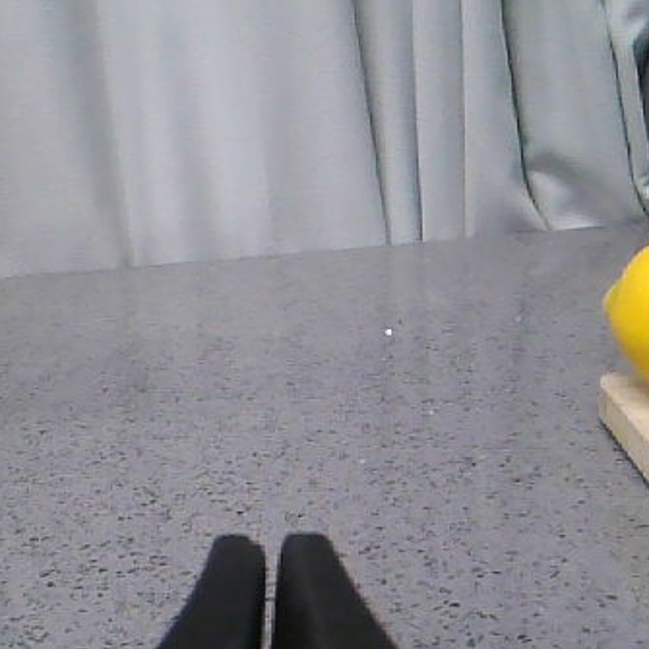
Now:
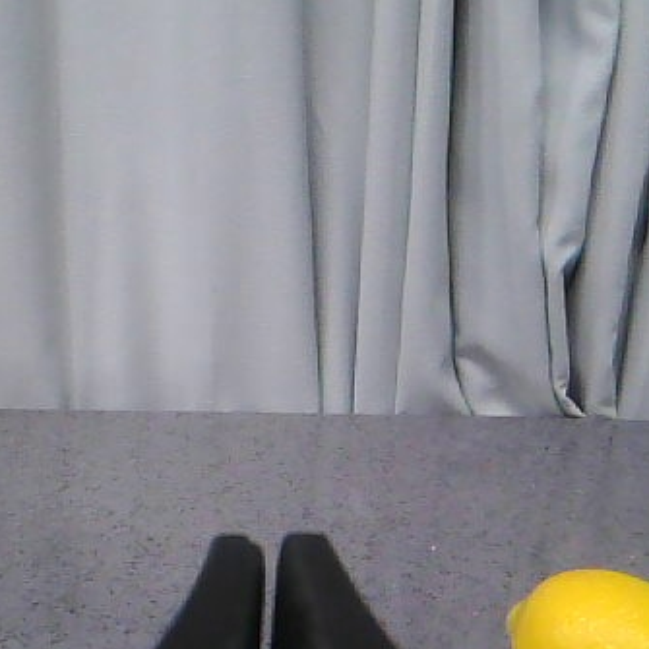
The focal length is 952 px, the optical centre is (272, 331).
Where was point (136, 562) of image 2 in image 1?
[206, 356]
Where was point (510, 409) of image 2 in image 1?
[590, 220]
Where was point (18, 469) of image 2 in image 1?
[81, 308]
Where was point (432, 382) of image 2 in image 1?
[504, 197]
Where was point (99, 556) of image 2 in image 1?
[168, 355]
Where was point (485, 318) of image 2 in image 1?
[554, 122]
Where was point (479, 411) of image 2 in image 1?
[557, 226]
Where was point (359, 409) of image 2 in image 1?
[428, 236]
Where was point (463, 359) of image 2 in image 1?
[535, 172]
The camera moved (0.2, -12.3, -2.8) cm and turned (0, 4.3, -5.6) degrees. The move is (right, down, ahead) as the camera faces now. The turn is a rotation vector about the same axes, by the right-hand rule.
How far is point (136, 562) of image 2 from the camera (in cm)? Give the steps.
Same point in image 1: (206, 356)
Lens distortion: small
With the camera's turn undone = (206, 356) rotated by (0, -4.3, 5.6) degrees = (132, 346)
Shift in y = 346 - 562 = -216 px
Pixels from centre = 346 - 331 = 15 px
Depth = (focal length * move down - pixels from centre * move ahead) / shift = (952 * (-12.3) - 15 * (-2.8)) / (-216) = (-11709.6 - (-42)) / (-216) = -11667.6 / (-216) = 54.0 cm
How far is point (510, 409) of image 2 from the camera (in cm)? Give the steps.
Same point in image 1: (590, 220)
Lens distortion: small
With the camera's turn undone = (590, 220) rotated by (0, -4.3, 5.6) degrees = (522, 250)
Shift in y = 250 - 409 = -159 px
Pixels from centre = 250 - 331 = -81 px
Depth = (focal length * move down - pixels from centre * move ahead) / shift = (952 * (-12.3) - (-81) * (-2.8)) / (-159) = (-11709.6 - 226.8) / (-159) = -11936.4 / (-159) = 75.1 cm
